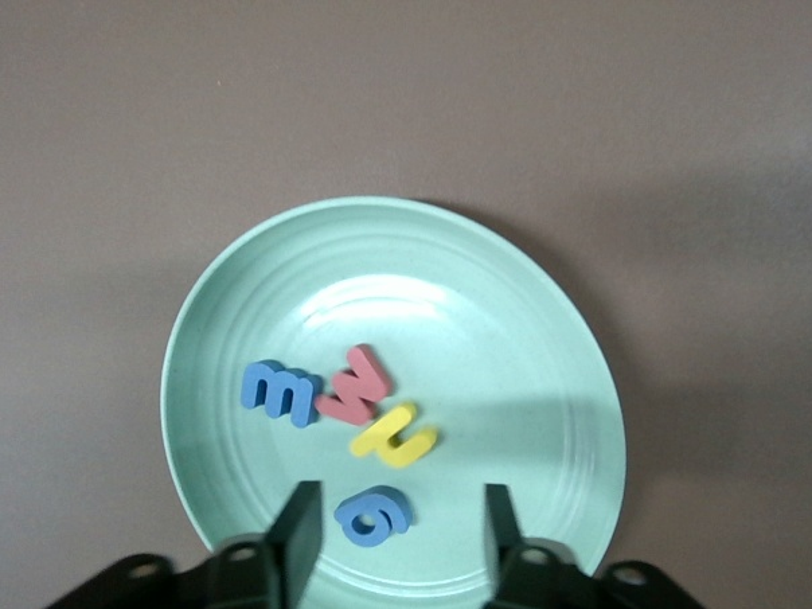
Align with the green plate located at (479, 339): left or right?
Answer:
Right
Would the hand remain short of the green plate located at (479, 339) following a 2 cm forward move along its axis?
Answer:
Yes
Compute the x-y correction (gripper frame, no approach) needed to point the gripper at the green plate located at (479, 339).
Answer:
2.9 cm to the right, then 5.3 cm up
